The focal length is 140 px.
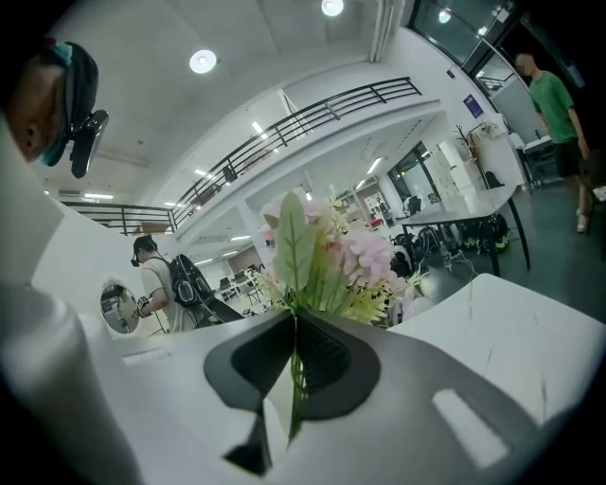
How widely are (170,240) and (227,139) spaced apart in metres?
4.014

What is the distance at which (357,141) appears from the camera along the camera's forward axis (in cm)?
245.2

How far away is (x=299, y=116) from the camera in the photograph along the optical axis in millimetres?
2691

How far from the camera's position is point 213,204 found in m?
2.852

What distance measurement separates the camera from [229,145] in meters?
4.608

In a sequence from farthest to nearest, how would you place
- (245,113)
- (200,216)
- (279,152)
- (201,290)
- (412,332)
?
(245,113) → (200,216) → (279,152) → (201,290) → (412,332)

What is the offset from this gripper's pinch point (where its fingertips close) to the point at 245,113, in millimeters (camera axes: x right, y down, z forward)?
(-1782, -4235, 3486)

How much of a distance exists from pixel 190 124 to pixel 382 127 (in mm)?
4701

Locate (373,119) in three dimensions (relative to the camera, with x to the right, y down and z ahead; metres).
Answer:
(1.445, -2.382, 2.133)

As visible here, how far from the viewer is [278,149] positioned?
2.779m

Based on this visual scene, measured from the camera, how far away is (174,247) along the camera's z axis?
323.0 centimetres

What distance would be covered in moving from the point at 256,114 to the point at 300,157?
337.6cm

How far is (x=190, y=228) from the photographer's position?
3140 mm

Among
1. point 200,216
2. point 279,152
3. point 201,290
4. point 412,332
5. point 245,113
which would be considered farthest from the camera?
point 245,113

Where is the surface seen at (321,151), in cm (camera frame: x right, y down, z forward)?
(39.8, -168.1, 241.3)

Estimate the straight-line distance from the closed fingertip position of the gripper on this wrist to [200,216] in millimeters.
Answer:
3764

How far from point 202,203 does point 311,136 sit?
3.114 metres

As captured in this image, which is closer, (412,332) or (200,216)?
(412,332)

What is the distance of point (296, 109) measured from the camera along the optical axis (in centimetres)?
272.1

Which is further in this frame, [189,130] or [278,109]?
[278,109]

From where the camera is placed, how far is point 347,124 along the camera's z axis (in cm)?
217.0

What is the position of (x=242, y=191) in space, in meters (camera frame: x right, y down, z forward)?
(-1.193, -1.013, 2.769)

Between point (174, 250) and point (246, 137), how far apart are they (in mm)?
4707

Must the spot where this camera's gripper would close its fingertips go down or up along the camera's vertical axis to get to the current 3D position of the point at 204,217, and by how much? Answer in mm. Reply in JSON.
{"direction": "up", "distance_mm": 605}

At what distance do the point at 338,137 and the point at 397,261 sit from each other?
2.389 meters

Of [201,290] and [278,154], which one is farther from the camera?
[278,154]

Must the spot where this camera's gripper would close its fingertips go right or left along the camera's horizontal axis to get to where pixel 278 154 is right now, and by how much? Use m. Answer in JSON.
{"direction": "left", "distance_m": 0.401}
